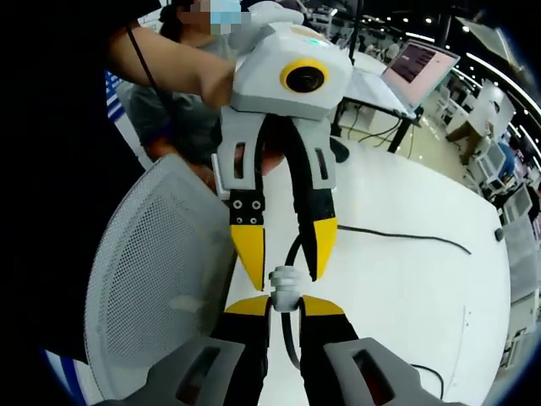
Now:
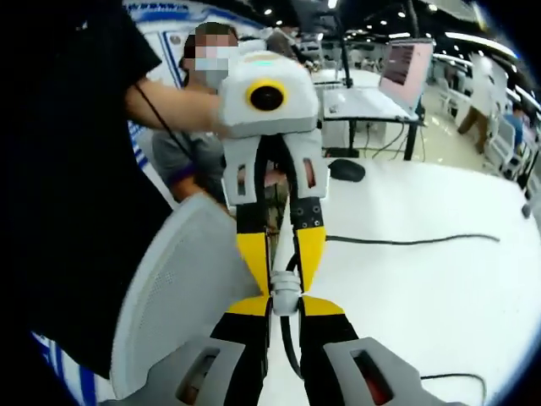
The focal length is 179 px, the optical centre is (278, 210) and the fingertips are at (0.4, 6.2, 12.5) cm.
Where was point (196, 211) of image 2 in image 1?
[169, 173]
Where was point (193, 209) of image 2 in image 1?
[166, 171]
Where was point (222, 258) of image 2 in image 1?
[193, 226]
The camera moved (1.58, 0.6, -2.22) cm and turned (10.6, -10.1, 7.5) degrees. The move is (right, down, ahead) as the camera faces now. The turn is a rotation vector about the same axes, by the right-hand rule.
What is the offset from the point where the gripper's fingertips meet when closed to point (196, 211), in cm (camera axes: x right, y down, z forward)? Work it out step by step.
In image 1: (169, 173)
Lens distortion: too large to triangulate
Depth ≈ 25.2 cm
Right of the camera ≈ -12.4 cm
Down from the camera ≈ 0.1 cm
From the fingertips = (right, down, depth) - fingertips = (-12.4, 0.1, 25.2) - (0.4, 6.2, 12.5) = (-12.8, -6.1, 12.7) cm
Would closing now pinch that exact spot? no
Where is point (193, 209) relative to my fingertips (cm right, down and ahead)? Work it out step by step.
In image 1: (166, 171)
Lens distortion: too large to triangulate
Depth ≈ 24.7 cm
Right of the camera ≈ -12.8 cm
Down from the camera ≈ -0.1 cm
From the fingertips = (right, down, depth) - fingertips = (-12.8, -0.1, 24.7) - (0.4, 6.2, 12.5) = (-13.2, -6.3, 12.2) cm
Would closing now pinch that exact spot? no
